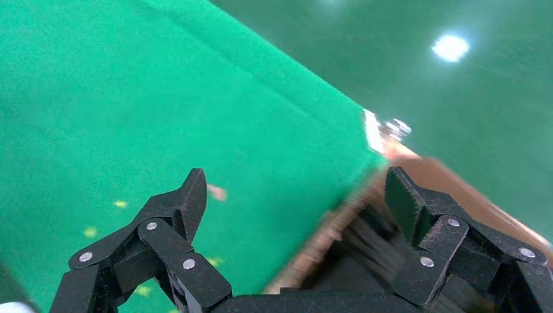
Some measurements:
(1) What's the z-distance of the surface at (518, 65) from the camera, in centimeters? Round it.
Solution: It's roughly 45 cm from the lens.
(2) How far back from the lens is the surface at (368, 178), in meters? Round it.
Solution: 0.44 m from the camera.
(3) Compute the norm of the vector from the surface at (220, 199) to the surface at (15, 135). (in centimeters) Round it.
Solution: That's roughly 40 cm.
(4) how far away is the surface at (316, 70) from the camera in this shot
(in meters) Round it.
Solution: Maybe 0.49 m.
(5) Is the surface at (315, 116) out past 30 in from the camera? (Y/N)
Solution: N
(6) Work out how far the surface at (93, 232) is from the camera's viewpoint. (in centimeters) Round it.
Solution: The surface at (93, 232) sits about 44 cm away.
